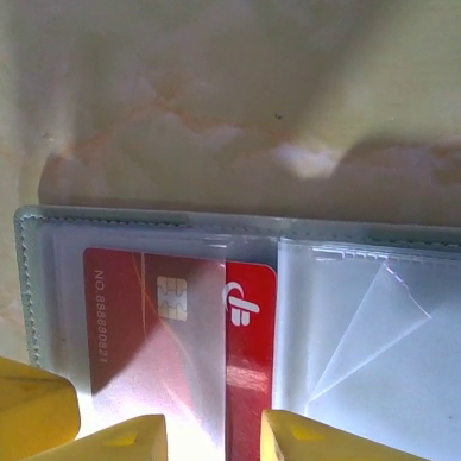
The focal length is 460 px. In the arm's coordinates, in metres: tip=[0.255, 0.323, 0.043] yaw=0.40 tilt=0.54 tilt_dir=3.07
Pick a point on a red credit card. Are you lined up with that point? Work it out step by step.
Red credit card: at (251, 282)
Where the gripper would land: (258, 386)
Gap right in the picture ≈ -0.002 m
Gap up in the picture ≈ 0.027 m
Picture right, in the arm's axes = (cos(yaw), sin(yaw)) = (cos(0.40), sin(0.40)) = (0.921, 0.389)
Picture up, in the arm's axes = (-sin(yaw), cos(yaw)) = (-0.389, 0.921)
Move = gap right × picture right + gap up × picture up = -0.002 × (0.921, 0.389) + 0.027 × (-0.389, 0.921) = (-0.012, 0.024) m
Goal = tip + move = (0.255, 0.323) + (-0.012, 0.024) = (0.243, 0.347) m
Distance to move = √((-0.012)² + 0.024²) = 0.027 m
Lined up (within 0.02 m)? 0.027 ≥ 0.02, so no
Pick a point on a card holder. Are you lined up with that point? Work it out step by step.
Card holder: at (428, 341)
Where the gripper would land: (258, 386)
Gap right in the picture ≈ 0.036 m
Gap up in the picture ≈ 0.018 m
Picture right, in the arm's axes = (cos(yaw), sin(yaw)) = (cos(0.40), sin(0.40)) = (0.921, 0.389)
Picture up, in the arm's axes = (-sin(yaw), cos(yaw)) = (-0.389, 0.921)
Move = gap right × picture right + gap up × picture up = 0.036 × (0.921, 0.389) + 0.018 × (-0.389, 0.921) = (0.026, 0.031) m
Goal = tip + move = (0.255, 0.323) + (0.026, 0.031) = (0.281, 0.354) m
Distance to move = √(0.026² + 0.031²) = 0.040 m
Lined up (within 0.02 m)? 0.040 ≥ 0.02, so no
